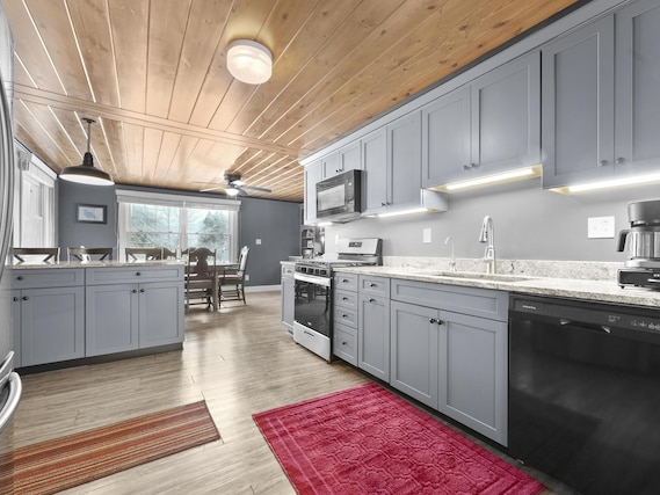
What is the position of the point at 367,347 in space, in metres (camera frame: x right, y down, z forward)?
(0.31, 0.80, 2.53)

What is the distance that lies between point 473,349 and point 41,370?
136 inches

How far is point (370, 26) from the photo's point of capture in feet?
5.98

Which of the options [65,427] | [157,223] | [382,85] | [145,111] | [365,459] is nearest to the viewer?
[365,459]

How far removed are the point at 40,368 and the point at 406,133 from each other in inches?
146

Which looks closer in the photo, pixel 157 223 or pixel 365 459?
pixel 365 459

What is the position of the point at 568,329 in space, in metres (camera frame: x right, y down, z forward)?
(1.02, 0.35, 1.31)

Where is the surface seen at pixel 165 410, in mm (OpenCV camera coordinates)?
(-1077, 1077, 2141)

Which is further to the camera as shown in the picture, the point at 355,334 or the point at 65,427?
the point at 355,334

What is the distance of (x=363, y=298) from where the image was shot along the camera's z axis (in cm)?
258

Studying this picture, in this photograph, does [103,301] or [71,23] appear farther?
[103,301]

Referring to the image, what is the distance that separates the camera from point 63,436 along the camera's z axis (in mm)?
1871

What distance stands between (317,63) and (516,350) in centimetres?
215

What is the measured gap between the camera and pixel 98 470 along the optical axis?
1.59 m

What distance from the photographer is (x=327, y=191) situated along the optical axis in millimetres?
3708

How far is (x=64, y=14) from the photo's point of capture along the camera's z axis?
181cm

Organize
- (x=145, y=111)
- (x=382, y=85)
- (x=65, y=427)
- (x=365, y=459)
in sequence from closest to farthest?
(x=365, y=459)
(x=65, y=427)
(x=382, y=85)
(x=145, y=111)

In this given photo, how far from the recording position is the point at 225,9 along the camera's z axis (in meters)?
1.74

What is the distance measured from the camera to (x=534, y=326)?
55.9 inches

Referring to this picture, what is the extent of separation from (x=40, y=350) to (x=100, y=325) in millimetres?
428

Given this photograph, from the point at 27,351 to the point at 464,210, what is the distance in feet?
12.4

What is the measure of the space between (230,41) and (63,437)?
98.9 inches

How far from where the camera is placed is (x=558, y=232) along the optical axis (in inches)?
76.2
